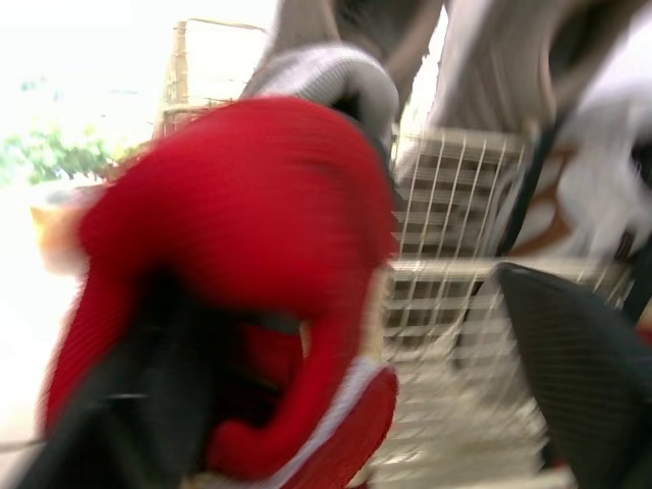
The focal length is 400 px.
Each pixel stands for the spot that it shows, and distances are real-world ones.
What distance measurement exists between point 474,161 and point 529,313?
139mm

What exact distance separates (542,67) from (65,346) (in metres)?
0.211

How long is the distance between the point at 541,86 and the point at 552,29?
24 millimetres

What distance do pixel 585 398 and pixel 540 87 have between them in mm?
169

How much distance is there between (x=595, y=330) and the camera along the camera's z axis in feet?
0.215

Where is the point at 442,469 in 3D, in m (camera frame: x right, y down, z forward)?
(0.061, 0.122, 0.215)

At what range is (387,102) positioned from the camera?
0.358 ft

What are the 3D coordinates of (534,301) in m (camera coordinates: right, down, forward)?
(0.043, 0.012, 0.083)

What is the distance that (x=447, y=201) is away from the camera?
0.718ft

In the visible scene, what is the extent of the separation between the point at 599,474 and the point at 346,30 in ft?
0.532

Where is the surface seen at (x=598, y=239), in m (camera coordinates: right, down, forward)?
(0.107, -0.001, 0.158)

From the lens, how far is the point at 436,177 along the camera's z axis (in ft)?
0.704

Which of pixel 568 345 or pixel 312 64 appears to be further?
pixel 312 64

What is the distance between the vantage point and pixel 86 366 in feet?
0.198

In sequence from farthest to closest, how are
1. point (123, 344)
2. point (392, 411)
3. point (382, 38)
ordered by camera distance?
1. point (382, 38)
2. point (392, 411)
3. point (123, 344)

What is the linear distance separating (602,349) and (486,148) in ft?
0.523

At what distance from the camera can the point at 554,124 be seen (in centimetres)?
17.6

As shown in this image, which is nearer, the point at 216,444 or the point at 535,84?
the point at 216,444

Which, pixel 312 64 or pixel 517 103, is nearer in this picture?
pixel 312 64

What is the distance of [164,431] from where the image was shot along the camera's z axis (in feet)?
0.190

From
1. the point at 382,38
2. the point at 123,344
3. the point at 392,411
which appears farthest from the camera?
the point at 382,38

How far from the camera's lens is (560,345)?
7.3 cm

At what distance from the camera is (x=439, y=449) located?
226mm
